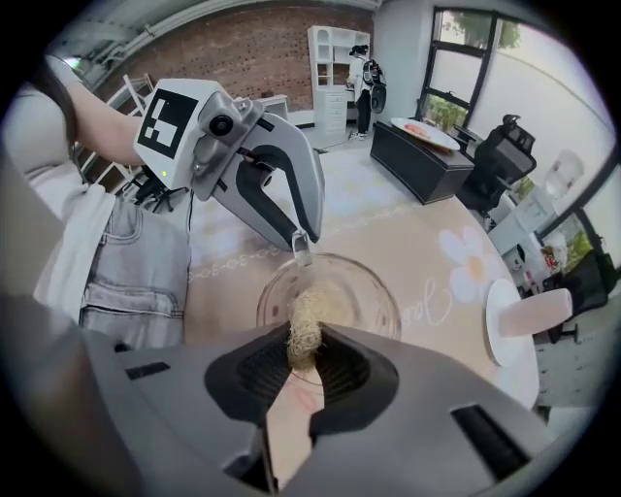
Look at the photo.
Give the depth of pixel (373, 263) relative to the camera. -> Around 19.7 cm.
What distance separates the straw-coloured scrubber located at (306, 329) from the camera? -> Around 8.9 cm.
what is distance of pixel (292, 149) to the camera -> Around 9.9 cm.
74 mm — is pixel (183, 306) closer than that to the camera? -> No.
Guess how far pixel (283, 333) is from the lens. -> Around 8.6 cm.
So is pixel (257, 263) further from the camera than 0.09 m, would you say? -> Yes.
